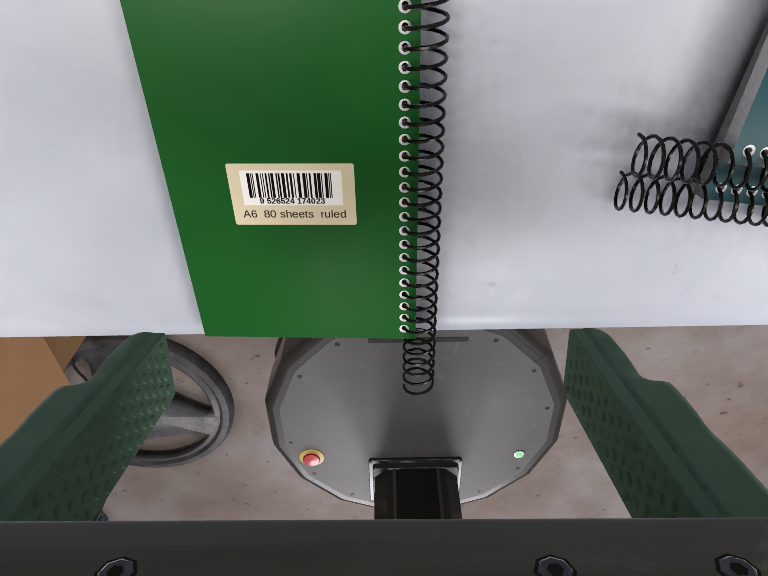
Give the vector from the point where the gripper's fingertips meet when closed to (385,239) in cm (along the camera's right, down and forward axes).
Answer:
(0.5, -4.1, 7.2)

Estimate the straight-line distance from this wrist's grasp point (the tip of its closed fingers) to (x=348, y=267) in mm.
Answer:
87

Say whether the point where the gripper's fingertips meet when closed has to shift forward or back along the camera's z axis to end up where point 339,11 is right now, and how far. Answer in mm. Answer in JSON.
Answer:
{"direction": "forward", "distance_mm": 24}

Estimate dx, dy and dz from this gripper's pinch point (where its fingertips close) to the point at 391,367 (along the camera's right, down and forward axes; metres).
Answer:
(0.017, 0.114, 0.817)

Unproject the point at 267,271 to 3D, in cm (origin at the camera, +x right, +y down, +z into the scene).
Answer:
(-5.0, -0.7, 24.6)

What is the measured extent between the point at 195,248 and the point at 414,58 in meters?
0.118

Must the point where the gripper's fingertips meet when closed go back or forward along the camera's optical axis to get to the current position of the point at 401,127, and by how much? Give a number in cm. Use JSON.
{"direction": "forward", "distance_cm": 5.3}

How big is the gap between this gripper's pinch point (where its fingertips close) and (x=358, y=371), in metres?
0.831

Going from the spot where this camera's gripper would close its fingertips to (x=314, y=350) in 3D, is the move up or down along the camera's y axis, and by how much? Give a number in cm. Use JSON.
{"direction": "down", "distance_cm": 8.3}

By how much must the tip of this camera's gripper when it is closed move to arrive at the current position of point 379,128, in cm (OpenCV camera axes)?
(0.3, -7.9, 4.6)

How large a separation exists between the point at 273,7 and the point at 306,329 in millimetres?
134

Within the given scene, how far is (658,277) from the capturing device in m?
0.260

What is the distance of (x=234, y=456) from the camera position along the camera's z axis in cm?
149.2

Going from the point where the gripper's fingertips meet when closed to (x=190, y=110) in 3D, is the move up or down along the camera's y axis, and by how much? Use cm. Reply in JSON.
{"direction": "up", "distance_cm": 8.5}

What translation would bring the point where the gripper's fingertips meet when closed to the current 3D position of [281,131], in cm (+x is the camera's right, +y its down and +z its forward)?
(-3.3, -7.8, 4.8)

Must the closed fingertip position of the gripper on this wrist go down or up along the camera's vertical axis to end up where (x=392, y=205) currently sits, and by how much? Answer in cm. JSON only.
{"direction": "up", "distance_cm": 5.3}

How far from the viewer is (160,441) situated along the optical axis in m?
1.457

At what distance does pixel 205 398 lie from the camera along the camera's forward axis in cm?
137.0

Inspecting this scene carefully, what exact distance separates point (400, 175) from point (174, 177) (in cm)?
8.7

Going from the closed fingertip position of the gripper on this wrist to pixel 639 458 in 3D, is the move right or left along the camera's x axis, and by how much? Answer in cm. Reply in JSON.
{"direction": "right", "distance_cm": 5.5}
